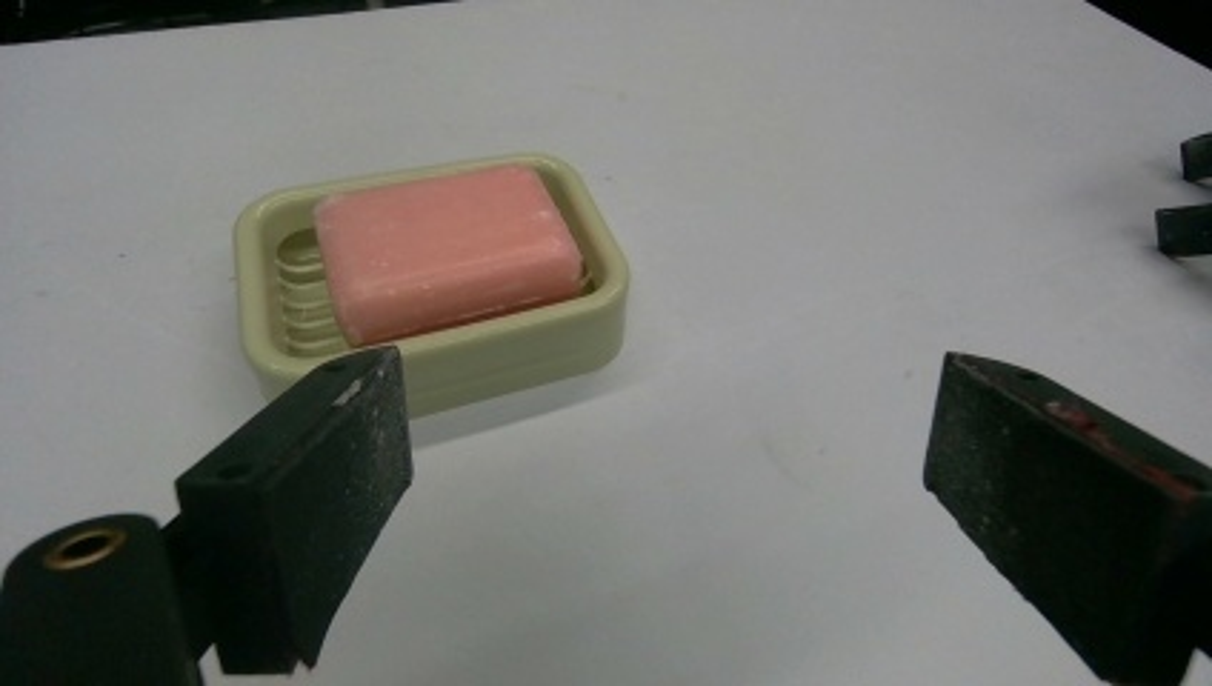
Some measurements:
A ruler laid along the pink soap bar would read about 74 mm.
The z-distance from the camera to the pink soap bar is 191 mm.
